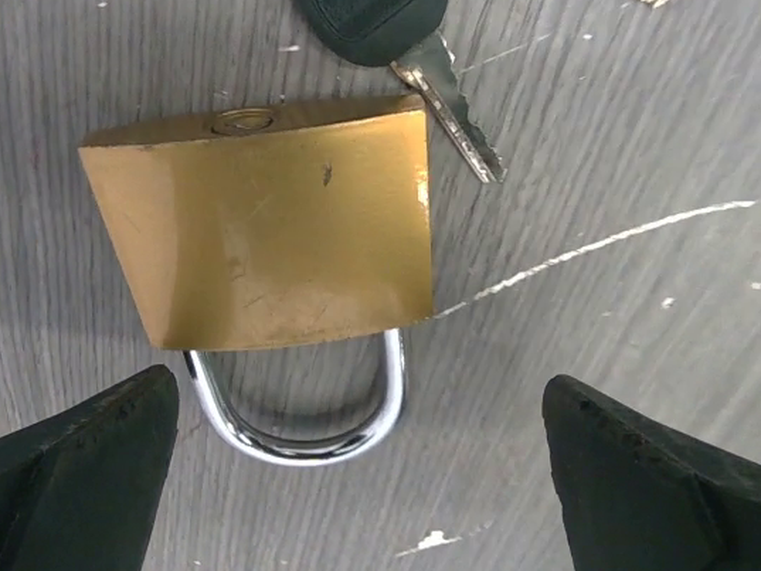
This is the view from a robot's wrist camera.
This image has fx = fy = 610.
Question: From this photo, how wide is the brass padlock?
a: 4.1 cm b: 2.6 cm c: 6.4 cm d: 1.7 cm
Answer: c: 6.4 cm

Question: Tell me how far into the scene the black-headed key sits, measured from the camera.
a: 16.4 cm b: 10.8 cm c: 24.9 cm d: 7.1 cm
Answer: b: 10.8 cm

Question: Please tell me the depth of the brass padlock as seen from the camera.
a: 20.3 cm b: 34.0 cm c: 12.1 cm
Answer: c: 12.1 cm

